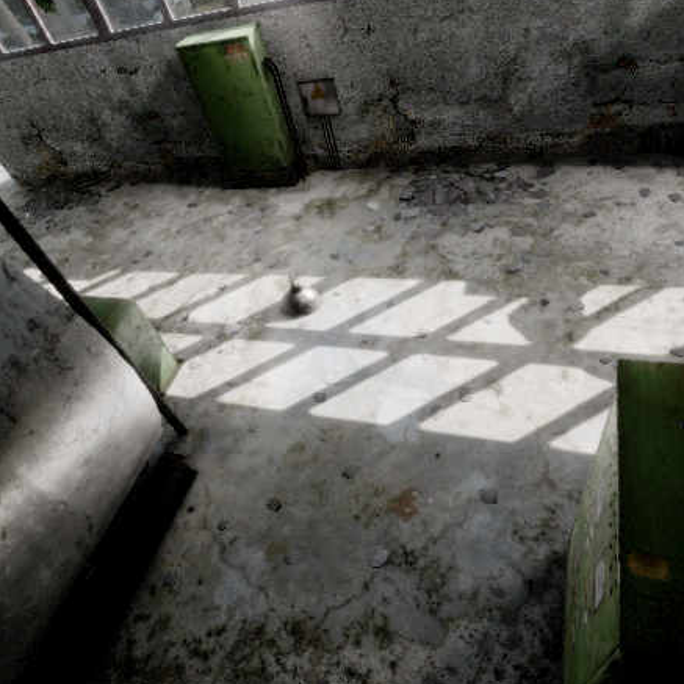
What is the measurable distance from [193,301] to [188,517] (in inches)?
145

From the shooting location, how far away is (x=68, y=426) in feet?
11.7

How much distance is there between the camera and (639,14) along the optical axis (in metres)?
6.73

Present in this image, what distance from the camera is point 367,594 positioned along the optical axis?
14.1ft

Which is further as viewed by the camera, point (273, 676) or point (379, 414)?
point (379, 414)

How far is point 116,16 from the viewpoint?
22979mm

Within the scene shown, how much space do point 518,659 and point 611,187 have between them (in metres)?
6.52

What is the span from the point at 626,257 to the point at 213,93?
22.7 feet

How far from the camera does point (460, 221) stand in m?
7.72

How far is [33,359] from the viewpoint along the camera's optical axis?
3.42m

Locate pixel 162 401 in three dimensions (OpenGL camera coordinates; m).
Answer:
(-2.03, -0.69, -5.58)

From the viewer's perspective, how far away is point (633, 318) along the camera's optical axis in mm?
5761

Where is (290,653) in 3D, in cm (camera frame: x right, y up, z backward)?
(-44, -267, -408)

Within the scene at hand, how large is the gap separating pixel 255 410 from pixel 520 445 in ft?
9.94

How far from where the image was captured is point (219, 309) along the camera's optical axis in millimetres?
7553

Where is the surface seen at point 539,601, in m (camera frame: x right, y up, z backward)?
(1.61, -2.13, -3.96)

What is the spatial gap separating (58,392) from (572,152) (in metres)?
8.02

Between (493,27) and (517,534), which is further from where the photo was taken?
(493,27)

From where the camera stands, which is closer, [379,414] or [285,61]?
[379,414]

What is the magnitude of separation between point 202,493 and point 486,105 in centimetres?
701

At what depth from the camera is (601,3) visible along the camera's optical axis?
22.2 ft

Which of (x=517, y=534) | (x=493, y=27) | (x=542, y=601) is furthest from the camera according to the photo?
(x=493, y=27)

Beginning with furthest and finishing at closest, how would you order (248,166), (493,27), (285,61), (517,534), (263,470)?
(248,166), (285,61), (493,27), (263,470), (517,534)
